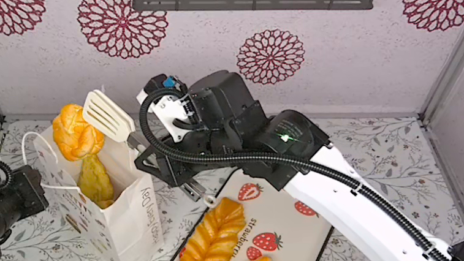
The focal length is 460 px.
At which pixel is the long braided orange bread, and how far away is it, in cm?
(208, 251), 95.5 cm
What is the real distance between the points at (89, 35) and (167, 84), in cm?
55.3
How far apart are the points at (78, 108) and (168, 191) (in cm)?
41.5
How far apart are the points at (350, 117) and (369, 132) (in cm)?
6.9
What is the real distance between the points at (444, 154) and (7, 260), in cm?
112.6
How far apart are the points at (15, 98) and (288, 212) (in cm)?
77.8
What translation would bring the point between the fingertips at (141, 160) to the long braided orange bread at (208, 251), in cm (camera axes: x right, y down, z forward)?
11.2, 19.1, 24.7
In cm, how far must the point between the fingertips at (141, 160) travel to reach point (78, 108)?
13.0
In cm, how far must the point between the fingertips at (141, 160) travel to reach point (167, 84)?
14.5
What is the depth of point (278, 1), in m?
0.91
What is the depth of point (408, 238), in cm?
48.1
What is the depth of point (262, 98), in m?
1.26
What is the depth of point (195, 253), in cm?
93.8
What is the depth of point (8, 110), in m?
1.27
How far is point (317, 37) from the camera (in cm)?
110.4
